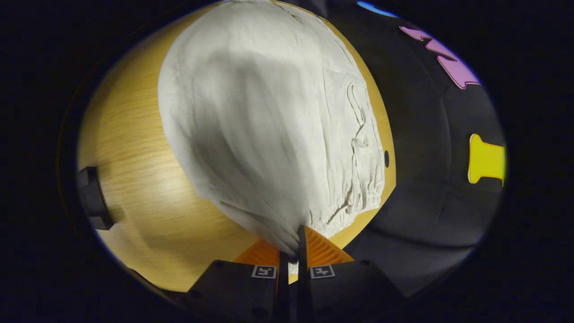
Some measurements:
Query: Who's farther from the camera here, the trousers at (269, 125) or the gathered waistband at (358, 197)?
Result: the gathered waistband
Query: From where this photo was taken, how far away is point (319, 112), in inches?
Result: 6.5in
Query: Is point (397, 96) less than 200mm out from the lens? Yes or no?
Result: no
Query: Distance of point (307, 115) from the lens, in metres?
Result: 0.155m
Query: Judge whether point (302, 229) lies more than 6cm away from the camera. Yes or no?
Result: yes
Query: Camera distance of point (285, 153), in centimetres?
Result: 13.8cm
